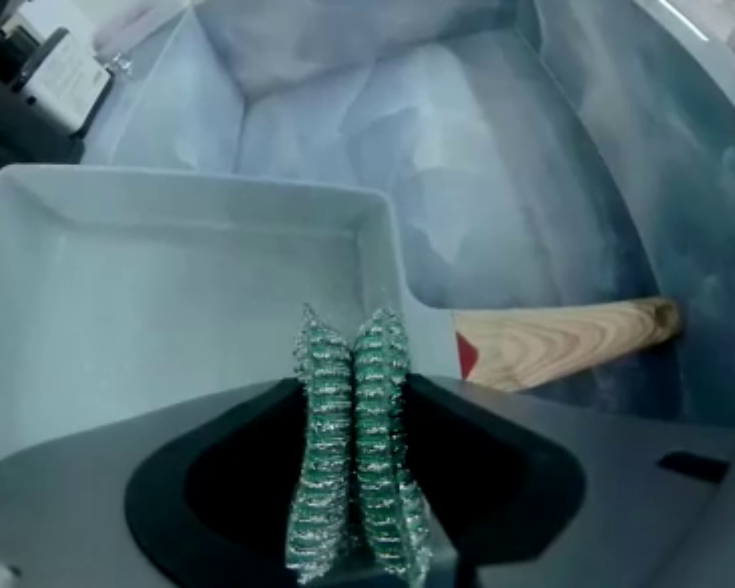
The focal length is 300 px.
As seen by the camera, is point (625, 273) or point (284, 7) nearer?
point (625, 273)

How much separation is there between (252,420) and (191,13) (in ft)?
1.15

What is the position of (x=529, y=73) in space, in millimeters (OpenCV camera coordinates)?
(166, -209, 232)

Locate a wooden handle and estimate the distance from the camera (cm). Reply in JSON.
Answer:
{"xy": [573, 342], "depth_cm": 12.7}

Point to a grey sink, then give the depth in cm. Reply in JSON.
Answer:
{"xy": [543, 125], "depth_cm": 21.8}

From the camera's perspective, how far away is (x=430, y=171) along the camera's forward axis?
0.765 ft

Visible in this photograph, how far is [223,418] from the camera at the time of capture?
0.07 meters

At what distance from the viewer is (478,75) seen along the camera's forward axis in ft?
0.80

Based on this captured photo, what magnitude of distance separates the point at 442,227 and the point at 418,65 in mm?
194

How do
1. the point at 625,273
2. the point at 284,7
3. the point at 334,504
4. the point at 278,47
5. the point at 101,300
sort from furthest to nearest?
the point at 278,47
the point at 284,7
the point at 625,273
the point at 101,300
the point at 334,504

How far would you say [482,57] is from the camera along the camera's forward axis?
0.809 feet

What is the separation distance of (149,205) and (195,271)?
40mm

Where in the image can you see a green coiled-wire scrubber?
(366,454)

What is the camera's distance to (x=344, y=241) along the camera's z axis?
15.6 centimetres

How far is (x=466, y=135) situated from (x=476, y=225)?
0.286ft

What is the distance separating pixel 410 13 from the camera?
0.748ft

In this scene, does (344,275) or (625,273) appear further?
(625,273)

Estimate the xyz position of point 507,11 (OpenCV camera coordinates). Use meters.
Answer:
(0.160, -0.295, 0.225)

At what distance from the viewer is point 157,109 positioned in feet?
0.55

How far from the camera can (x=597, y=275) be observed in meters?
0.19
